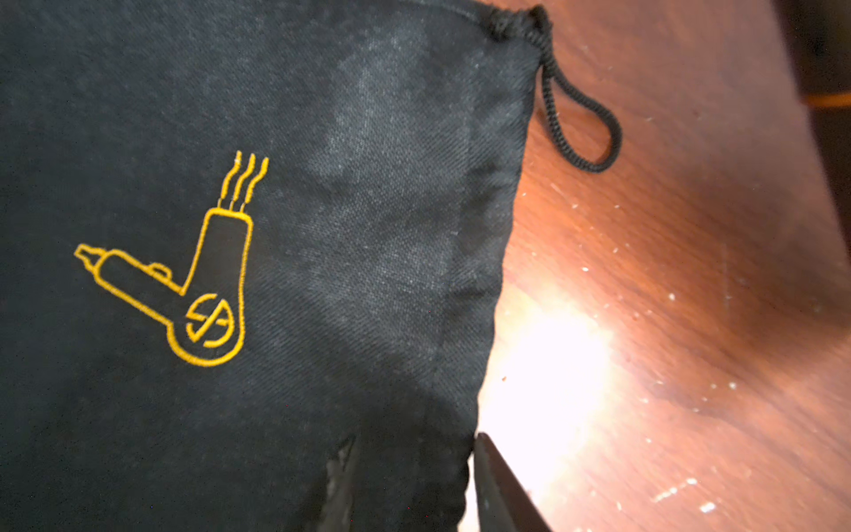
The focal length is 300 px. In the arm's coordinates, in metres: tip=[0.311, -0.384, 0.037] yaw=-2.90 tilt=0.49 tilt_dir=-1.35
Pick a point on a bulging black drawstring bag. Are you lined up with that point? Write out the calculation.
Bulging black drawstring bag: at (261, 163)
Going straight down, the gripper lands at: (419, 433)
Error right in the picture ≈ -0.056 m
Error up in the picture ≈ 0.087 m
Picture right, in the arm's axes = (cos(yaw), sin(yaw)) = (cos(-2.90), sin(-2.90)) = (-0.971, -0.239)
Picture up, in the arm's axes = (-sin(yaw), cos(yaw)) = (0.239, -0.971)
Move = error right × picture right + error up × picture up = -0.056 × (-0.971, -0.239) + 0.087 × (0.239, -0.971) = (0.075, -0.071) m
Goal = tip + move = (0.311, -0.384) + (0.075, -0.071) = (0.386, -0.455) m
Length of the move = √(0.075² + (-0.071)²) = 0.103 m
Lined up (within 0.02 m)? 0.103 ≥ 0.02, so no
